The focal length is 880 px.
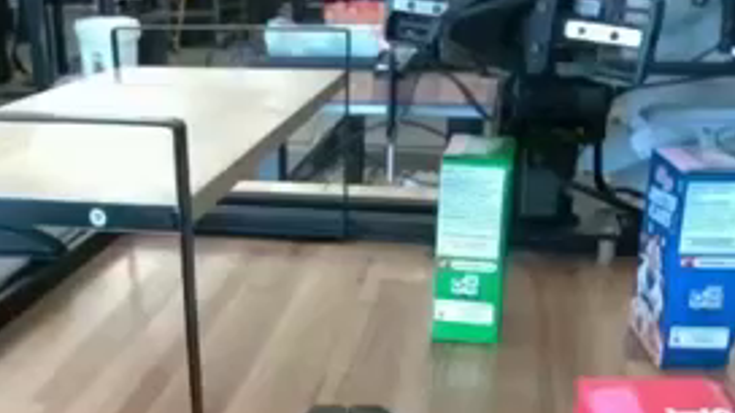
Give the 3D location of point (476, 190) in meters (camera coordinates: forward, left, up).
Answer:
(0.544, -0.065, 0.009)

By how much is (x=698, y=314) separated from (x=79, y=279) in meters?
0.447

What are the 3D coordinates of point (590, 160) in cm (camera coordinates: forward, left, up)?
(77.7, -18.7, 3.7)

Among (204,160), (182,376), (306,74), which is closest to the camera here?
(204,160)

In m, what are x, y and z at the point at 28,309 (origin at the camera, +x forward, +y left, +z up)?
(0.613, 0.248, -0.074)

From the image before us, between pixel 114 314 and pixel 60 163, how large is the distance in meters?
0.225

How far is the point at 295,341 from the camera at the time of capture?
0.572m

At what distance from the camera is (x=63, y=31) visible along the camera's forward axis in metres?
4.462

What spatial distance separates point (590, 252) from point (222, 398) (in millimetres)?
374

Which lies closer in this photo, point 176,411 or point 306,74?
point 176,411

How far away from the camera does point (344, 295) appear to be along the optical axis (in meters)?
0.655

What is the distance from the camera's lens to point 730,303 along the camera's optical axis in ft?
1.750

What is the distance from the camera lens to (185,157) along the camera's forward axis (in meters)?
0.342

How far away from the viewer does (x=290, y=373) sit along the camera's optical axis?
0.528 meters

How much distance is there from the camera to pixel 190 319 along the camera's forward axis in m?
0.361

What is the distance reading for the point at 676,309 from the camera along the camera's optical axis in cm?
53.9

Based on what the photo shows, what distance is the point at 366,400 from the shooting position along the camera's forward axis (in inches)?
19.52

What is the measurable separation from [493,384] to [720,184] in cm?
16.9

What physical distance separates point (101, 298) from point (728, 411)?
1.635 feet

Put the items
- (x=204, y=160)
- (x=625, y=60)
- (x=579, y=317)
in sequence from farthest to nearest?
(x=579, y=317)
(x=625, y=60)
(x=204, y=160)

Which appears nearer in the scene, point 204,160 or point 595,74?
point 204,160

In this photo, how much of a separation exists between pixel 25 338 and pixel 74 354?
1.85 inches

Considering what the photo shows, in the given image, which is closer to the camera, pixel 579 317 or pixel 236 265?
pixel 579 317
